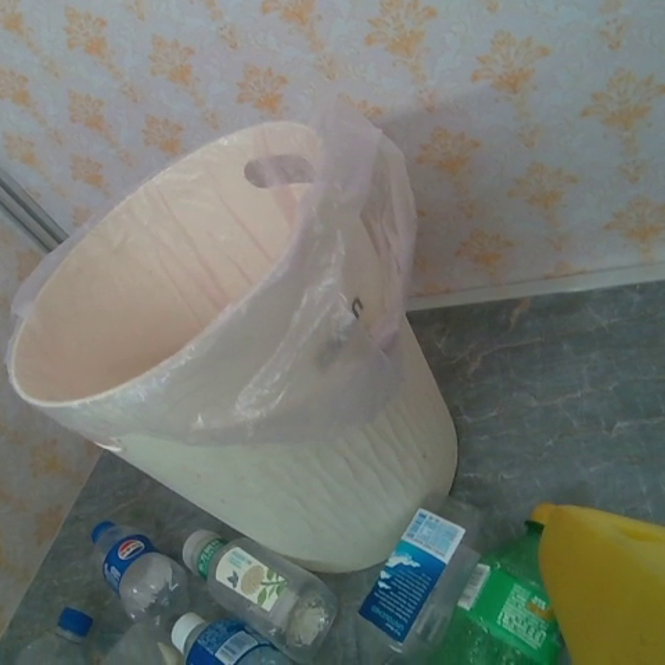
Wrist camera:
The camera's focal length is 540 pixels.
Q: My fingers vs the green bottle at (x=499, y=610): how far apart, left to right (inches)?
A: 5.6 inches to the right
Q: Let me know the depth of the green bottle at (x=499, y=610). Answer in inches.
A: 13.0 inches
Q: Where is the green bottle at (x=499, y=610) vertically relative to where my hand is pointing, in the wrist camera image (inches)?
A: 9.0 inches down
